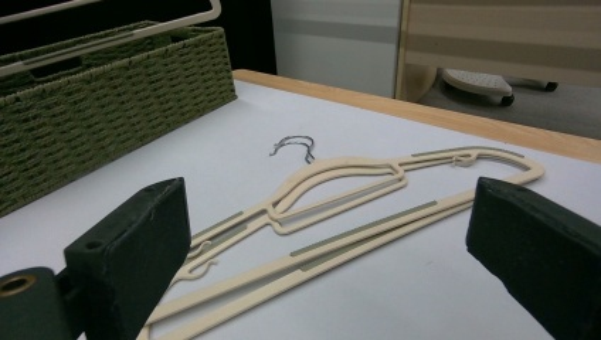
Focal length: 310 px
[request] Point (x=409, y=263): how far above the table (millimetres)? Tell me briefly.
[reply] It's 0 mm up.
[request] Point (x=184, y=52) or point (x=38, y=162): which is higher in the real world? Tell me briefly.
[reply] Point (x=184, y=52) is higher.
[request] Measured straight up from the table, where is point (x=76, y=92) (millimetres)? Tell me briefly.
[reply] Its height is 100 mm.
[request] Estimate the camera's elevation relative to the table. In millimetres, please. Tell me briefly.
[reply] It's 222 mm up.
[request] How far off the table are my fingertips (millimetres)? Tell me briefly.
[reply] I'd estimate 147 mm.
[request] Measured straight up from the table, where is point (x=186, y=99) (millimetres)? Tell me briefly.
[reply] Its height is 37 mm.
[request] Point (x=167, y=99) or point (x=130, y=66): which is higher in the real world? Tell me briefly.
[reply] Point (x=130, y=66) is higher.
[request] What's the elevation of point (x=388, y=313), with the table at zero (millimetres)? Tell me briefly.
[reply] It's 0 mm up.
